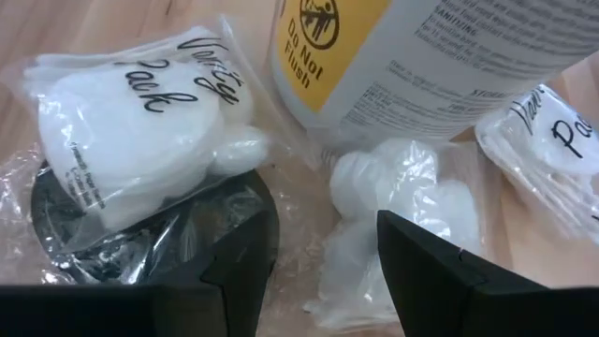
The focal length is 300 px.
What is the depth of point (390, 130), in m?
0.120
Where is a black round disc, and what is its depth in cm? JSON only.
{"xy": [140, 248], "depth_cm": 10.0}
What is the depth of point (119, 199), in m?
0.092
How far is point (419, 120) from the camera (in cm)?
11.1
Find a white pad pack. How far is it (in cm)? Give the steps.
Position in the image: (131, 149)
Endpoints: (45, 155), (245, 81)
Apparent span = sqrt((245 - 45)^2 + (155 - 81)^2) = 213 px
Physical span: about 7.2 cm
Distance = focal length * physical span / apparent span = 300 * 7.2 / 213 = 10.1 cm
